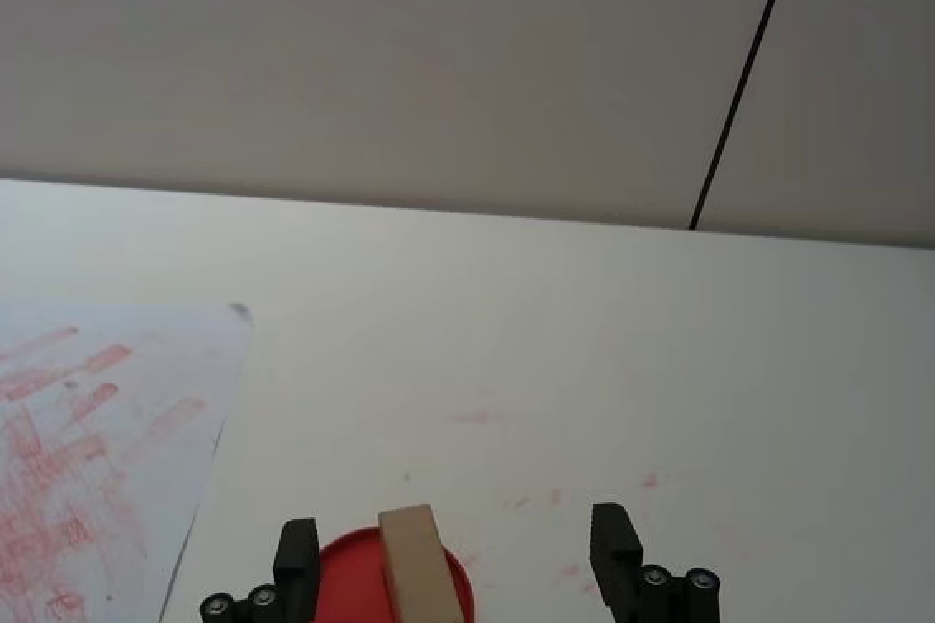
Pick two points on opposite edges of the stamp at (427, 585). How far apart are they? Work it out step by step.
Actual span ≈ 2.0 cm
Opposite edges: (391, 593), (453, 581)
Span in pixels = √((453 − 391)² + (593 − 581)²) = 63 px
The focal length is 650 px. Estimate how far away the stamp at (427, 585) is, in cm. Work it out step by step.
Depth = focal length × actual span / span in pixels = 650 × 2.0 / 63 = 20.6 cm
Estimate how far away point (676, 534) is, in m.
0.264
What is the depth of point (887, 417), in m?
0.314
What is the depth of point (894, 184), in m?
0.390
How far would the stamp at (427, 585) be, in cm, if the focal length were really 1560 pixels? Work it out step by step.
Depth = focal length × actual span / span in pixels = 1560 × 2.0 / 63 = 49.5 cm
